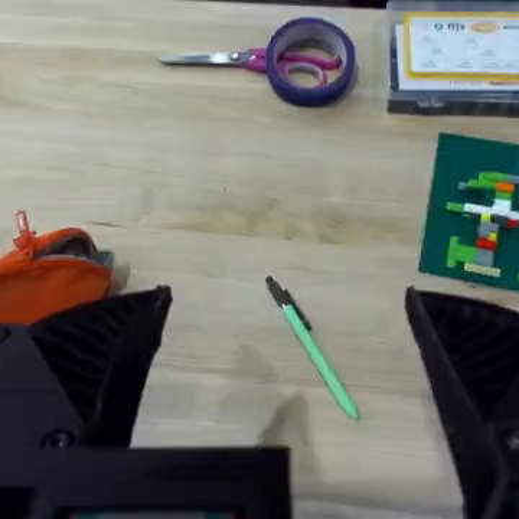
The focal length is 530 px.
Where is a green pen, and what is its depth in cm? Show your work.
Pixel: (294, 316)
Opposite edges: (270, 277), (357, 418)
Size in pixels = √((357 − 270)² + (418 − 277)²) = 166 px
Physical size ≈ 14.6 cm
Distance = focal length × physical size / size in pixels = 530 × 14.6 / 166 = 46.6 cm
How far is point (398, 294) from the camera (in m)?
0.486
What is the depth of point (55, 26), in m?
0.648
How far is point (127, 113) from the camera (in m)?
0.587
